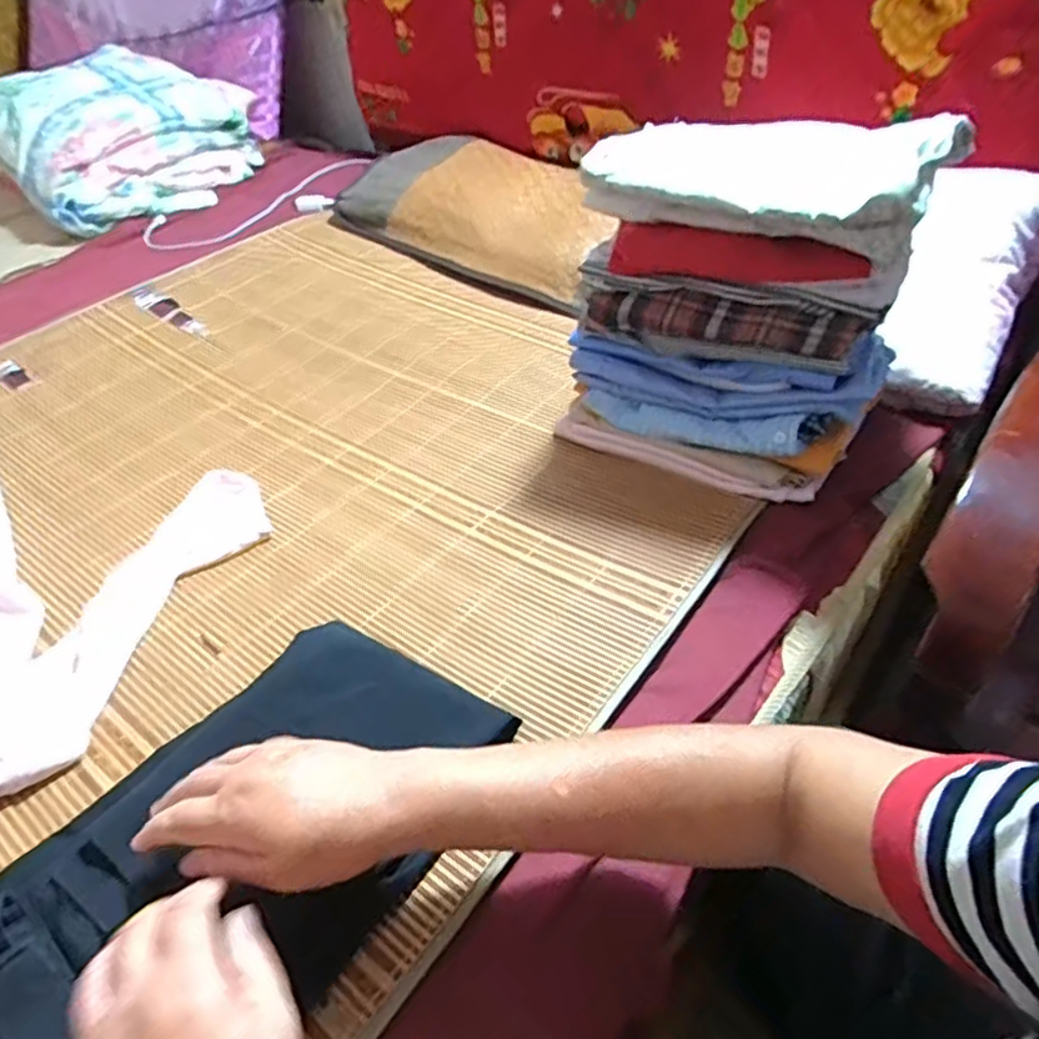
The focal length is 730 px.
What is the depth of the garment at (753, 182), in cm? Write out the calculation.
Opposite edges: (580, 162), (971, 152)
Real size ≈ 35.4 cm
Size in the image = √((971 − 580)² + (162 − 152)²) = 391 px
Distance = focal length × real size ÷ size in the image = 730 × 35.4 ÷ 391 = 66.1 cm
